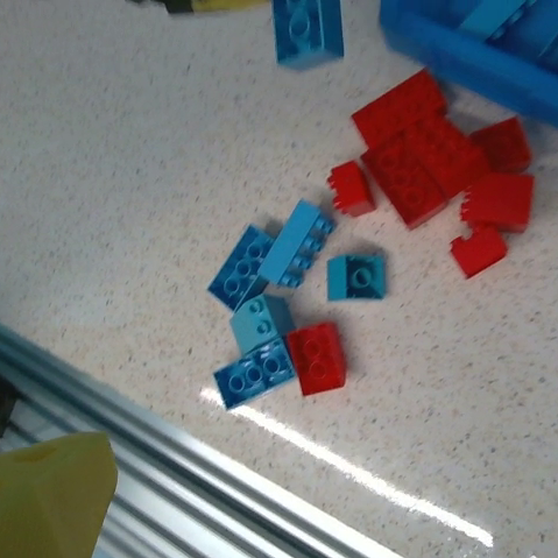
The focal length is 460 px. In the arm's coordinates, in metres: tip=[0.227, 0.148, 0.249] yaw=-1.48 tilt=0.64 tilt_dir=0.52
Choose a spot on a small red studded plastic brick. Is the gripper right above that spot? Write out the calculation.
Small red studded plastic brick: pixel (315, 348)
Going straight down, the gripper lands at: (439, 371)
Offset right in the image ≈ -0.086 m
Offset up in the image ≈ 0.016 m
Image right, in the arm's axes = (cos(yaw), sin(yaw)) = (cos(-1.48), sin(-1.48)) = (0.091, -0.996)
Image up, in the arm's axes = (-sin(yaw), cos(yaw)) = (0.996, 0.091)
Move = offset right * image right + offset up * image up = -0.086 * (0.091, -0.996) + 0.016 * (0.996, 0.091) = (0.008, 0.087) m
New position = tip + move = (0.227, 0.148) + (0.008, 0.087) = (0.235, 0.235) m
Distance to move = sqrt(0.008^2 + 0.087^2) = 0.087 m
Lined up (within 0.02 m)? 0.087 >= 0.02, so no
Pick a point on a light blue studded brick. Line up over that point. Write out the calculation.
Light blue studded brick: pixel (302, 238)
Going straight down, the gripper lands at: (439, 371)
Offset right in the image ≈ -0.091 m
Offset up in the image ≈ 0.096 m
Image right, in the arm's axes = (cos(yaw), sin(yaw)) = (cos(-1.48), sin(-1.48)) = (0.091, -0.996)
Image up, in the arm's axes = (-sin(yaw), cos(yaw)) = (0.996, 0.091)
Move = offset right * image right + offset up * image up = -0.091 * (0.091, -0.996) + 0.096 * (0.996, 0.091) = (0.087, 0.099) m
New position = tip + move = (0.227, 0.148) + (0.087, 0.099) = (0.314, 0.247) m
Distance to move = sqrt(0.087^2 + 0.099^2) = 0.132 m
Lined up already (within 0.02 m)? 0.132 >= 0.02, so no
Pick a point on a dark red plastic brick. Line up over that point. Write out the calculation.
Dark red plastic brick: pixel (416, 99)
Going straight down, the gripper lands at: (439, 371)
Offset right in the image ≈ -0.008 m
Offset up in the image ≈ 0.192 m
Image right, in the arm's axes = (cos(yaw), sin(yaw)) = (cos(-1.48), sin(-1.48)) = (0.091, -0.996)
Image up, in the arm's axes = (-sin(yaw), cos(yaw)) = (0.996, 0.091)
Move = offset right * image right + offset up * image up = -0.008 * (0.091, -0.996) + 0.192 * (0.996, 0.091) = (0.191, 0.025) m
New position = tip + move = (0.227, 0.148) + (0.191, 0.025) = (0.418, 0.173) m
Distance to move = sqrt(0.191^2 + 0.025^2) = 0.193 m
Lined up already (within 0.02 m)? 0.193 >= 0.02, so no
